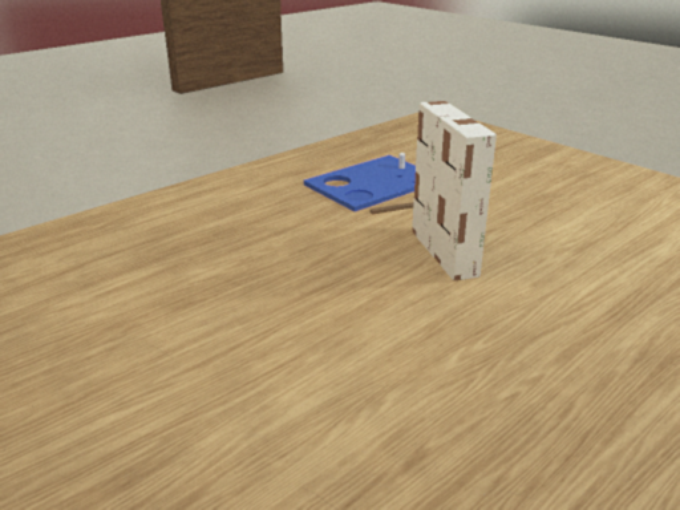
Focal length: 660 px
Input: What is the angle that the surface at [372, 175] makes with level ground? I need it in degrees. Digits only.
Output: 0
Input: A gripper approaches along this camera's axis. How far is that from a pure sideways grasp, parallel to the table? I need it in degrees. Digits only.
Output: 29
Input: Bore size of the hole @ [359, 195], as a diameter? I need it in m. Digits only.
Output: 0.040
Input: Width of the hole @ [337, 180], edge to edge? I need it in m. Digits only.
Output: 0.042
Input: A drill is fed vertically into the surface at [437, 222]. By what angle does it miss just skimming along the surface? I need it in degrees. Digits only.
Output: 0
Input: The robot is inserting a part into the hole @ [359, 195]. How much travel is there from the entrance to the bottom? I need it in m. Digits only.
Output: 0.003
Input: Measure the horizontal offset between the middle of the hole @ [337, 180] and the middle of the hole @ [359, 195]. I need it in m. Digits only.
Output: 0.062
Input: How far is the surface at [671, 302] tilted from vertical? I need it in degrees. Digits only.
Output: 90
